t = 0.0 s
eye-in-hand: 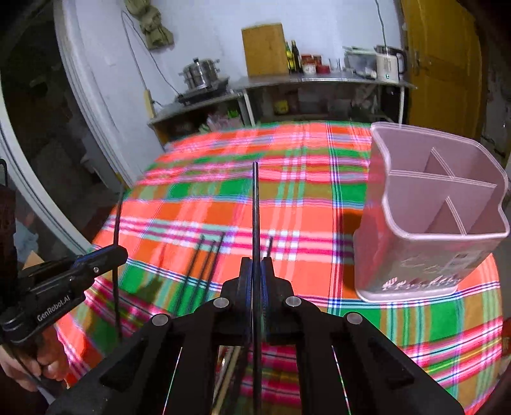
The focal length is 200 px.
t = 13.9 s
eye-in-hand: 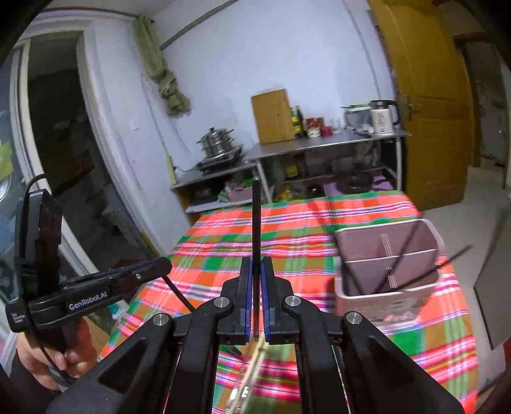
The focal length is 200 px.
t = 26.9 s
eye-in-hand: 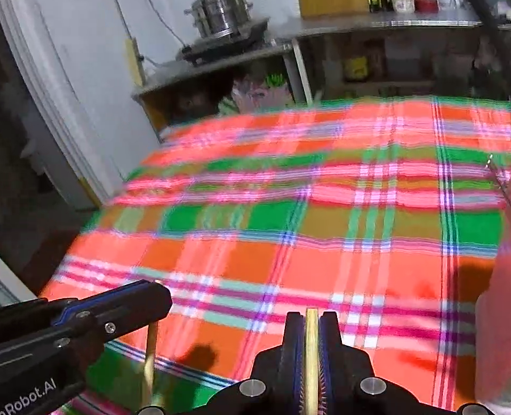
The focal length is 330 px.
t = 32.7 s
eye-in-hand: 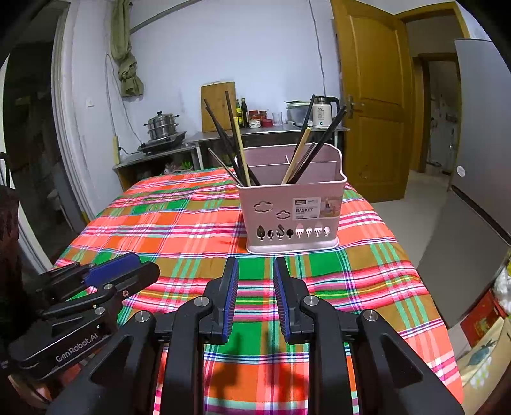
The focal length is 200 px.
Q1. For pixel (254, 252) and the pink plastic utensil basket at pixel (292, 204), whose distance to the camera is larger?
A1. pixel (254, 252)

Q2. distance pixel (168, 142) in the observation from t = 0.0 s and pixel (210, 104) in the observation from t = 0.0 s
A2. 0.540 meters

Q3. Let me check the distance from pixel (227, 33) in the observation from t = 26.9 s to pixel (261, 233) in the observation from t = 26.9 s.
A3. 1.102 meters

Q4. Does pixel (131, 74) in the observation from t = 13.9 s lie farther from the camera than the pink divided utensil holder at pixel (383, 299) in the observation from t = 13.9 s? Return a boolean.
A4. true

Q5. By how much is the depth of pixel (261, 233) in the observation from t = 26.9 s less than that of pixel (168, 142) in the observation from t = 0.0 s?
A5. 1.070 meters

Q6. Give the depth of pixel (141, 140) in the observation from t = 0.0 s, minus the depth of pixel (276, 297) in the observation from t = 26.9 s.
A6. 0.901 meters

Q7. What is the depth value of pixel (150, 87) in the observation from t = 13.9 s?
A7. 1.203 meters

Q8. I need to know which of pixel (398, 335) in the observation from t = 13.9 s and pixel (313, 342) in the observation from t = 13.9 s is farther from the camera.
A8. pixel (398, 335) in the observation from t = 13.9 s

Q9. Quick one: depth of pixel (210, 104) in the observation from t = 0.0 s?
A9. 1.042 meters

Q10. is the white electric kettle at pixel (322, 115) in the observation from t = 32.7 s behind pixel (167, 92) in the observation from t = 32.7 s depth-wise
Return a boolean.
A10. false

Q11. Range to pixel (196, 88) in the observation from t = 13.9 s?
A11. 1.454 meters

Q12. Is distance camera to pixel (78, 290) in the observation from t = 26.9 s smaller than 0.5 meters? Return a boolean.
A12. true

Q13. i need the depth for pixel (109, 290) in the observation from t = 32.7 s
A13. 0.094 meters

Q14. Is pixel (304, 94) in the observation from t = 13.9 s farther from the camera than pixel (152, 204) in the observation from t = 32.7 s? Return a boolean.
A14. true

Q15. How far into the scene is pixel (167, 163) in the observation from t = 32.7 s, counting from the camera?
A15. 1.398 meters

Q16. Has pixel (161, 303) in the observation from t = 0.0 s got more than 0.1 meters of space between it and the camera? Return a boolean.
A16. true

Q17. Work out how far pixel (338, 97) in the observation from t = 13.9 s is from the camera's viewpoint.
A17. 1.277 meters

